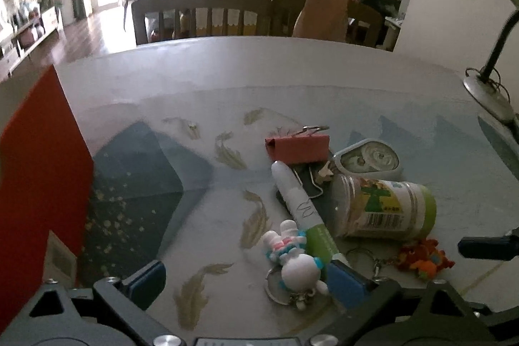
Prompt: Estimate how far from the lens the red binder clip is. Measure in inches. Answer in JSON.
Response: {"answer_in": 8.7}

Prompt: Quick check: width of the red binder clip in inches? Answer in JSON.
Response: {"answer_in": 1.1}

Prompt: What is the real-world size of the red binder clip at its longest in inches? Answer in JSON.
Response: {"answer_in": 2.2}

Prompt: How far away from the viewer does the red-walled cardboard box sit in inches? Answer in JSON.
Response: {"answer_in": 4.4}

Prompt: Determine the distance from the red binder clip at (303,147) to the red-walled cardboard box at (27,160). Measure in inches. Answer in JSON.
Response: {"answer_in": 8.0}

